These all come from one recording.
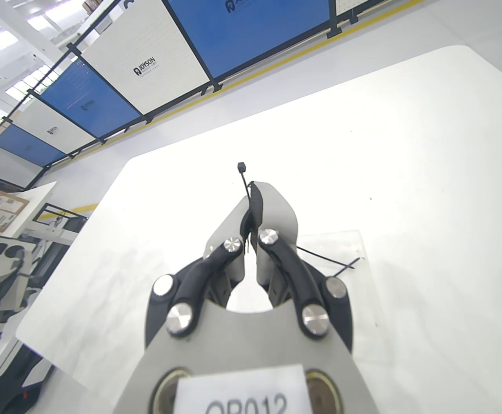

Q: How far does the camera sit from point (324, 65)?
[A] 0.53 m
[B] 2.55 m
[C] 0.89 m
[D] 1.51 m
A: D
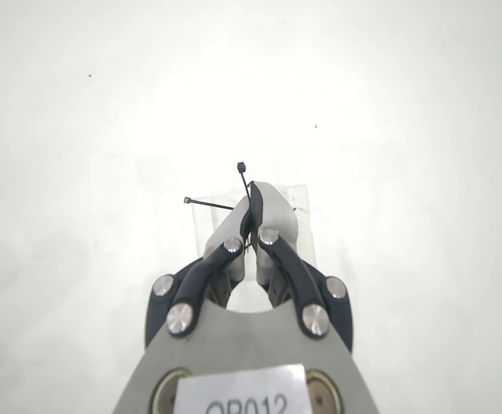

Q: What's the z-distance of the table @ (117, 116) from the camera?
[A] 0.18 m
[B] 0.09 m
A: A
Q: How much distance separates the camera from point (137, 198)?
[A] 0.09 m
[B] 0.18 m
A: B
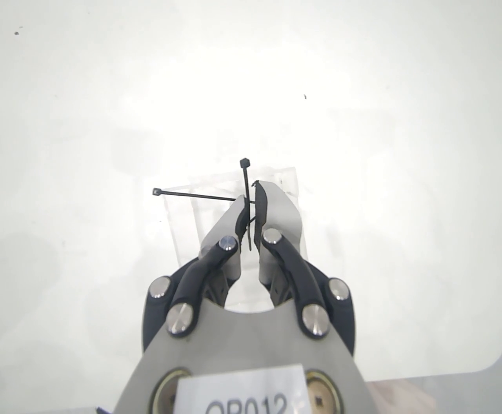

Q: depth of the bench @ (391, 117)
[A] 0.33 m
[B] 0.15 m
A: B
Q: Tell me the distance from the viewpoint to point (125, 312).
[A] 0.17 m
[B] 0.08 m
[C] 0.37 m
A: A
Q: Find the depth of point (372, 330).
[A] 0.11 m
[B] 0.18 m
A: B
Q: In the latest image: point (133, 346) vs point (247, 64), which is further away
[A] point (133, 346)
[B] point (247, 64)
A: A
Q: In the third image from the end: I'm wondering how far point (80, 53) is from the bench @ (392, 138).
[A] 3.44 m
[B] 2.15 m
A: A
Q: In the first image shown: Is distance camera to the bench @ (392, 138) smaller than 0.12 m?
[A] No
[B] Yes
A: A
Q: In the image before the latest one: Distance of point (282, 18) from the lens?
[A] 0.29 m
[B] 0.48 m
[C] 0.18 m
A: C
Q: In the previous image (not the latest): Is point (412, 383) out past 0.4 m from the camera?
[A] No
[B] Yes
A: A
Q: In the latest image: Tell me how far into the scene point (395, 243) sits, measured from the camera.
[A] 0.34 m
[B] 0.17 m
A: B
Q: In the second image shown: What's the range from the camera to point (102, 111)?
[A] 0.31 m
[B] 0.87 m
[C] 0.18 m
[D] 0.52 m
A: C
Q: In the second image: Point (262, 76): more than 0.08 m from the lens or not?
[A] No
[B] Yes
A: B
